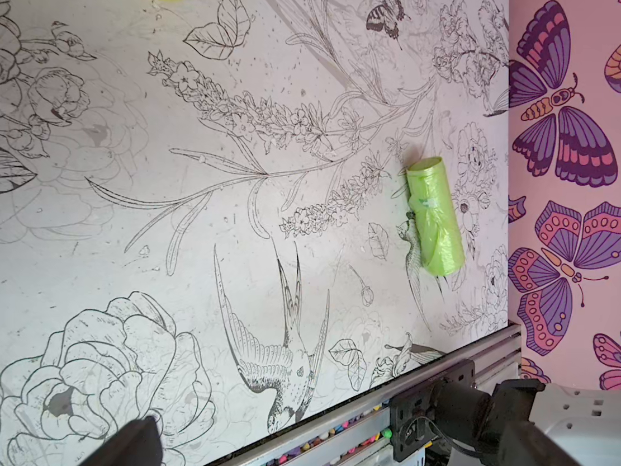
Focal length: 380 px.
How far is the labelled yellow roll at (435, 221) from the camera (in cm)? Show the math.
Actual span ≈ 14.0 cm
Edges: (421, 160), (447, 274)
Apparent span = √((447 - 421)² + (274 - 160)²) = 117 px
Distance = focal length × actual span / apparent span = 380 × 14.0 / 117 = 45.5 cm
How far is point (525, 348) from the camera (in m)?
0.734
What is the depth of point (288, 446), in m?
0.339
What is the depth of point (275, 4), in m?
0.331
